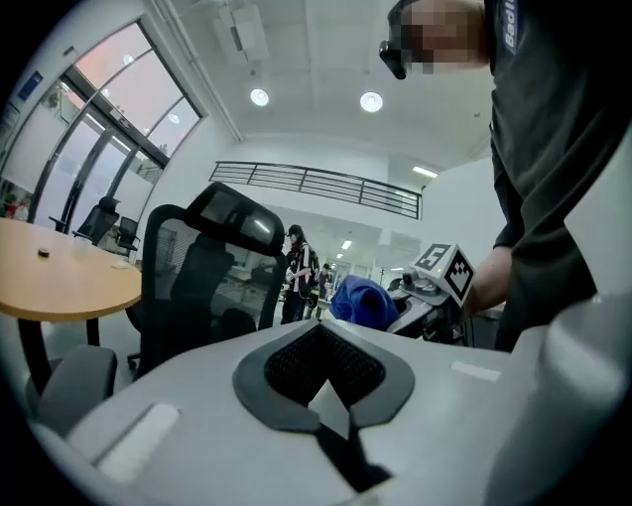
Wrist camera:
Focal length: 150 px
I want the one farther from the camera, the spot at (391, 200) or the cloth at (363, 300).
Farther: the spot at (391, 200)

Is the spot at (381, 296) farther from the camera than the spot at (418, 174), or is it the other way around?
The farther one is the spot at (418, 174).

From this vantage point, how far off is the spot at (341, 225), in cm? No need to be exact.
Roughly 367 cm from the viewpoint.

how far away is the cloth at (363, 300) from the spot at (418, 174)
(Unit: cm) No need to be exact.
Just about 527 cm.

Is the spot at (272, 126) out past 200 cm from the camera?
Yes

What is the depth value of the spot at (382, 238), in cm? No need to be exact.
It's 318 cm away.

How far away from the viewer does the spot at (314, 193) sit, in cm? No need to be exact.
Somewhere near 350 cm.

